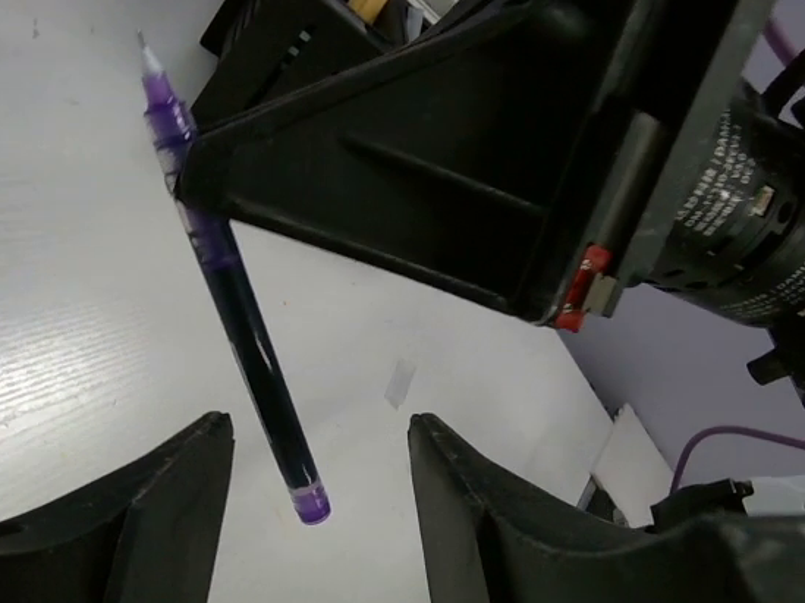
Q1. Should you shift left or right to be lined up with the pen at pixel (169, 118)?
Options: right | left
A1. left

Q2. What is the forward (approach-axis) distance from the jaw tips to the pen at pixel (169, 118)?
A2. 24 mm

